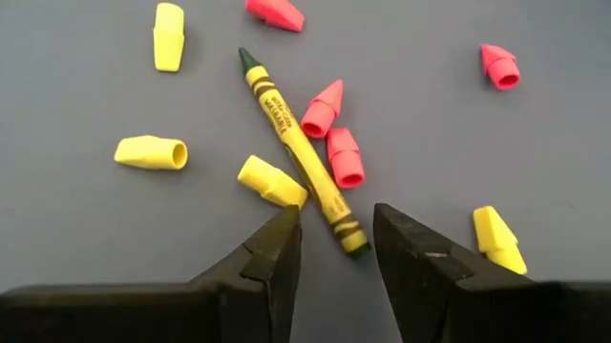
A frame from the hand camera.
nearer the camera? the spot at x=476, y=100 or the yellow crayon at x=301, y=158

the yellow crayon at x=301, y=158

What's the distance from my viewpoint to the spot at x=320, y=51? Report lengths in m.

approx. 0.135 m

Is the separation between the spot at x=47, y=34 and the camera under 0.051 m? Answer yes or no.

no

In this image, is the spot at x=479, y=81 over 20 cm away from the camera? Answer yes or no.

no

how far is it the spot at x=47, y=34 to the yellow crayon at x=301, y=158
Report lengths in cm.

approx. 11.1 cm

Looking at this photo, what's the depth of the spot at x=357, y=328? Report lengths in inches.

approx. 4.0 in

